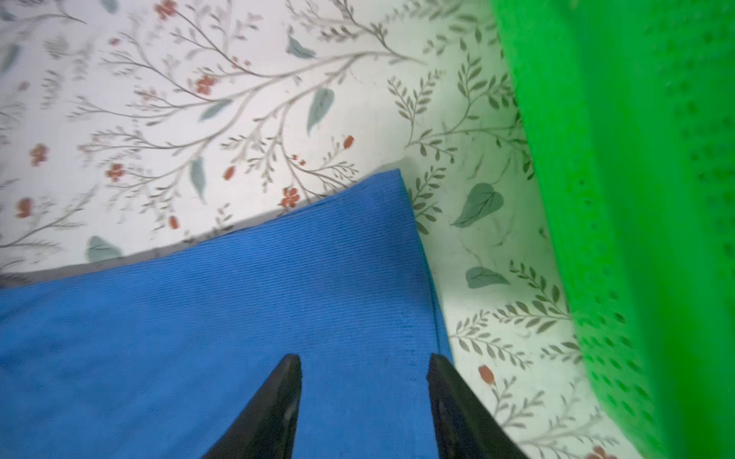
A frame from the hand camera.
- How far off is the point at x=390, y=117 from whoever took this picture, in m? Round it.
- Roughly 0.16 m.
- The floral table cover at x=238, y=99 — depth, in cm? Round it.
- Around 18 cm.
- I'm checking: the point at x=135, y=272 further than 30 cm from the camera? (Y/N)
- N.
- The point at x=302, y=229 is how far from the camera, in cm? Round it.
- Roughly 16 cm from the viewpoint.
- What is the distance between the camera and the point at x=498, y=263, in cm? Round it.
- The point at x=498, y=263 sits about 15 cm away.
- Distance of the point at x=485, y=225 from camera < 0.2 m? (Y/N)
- Y.
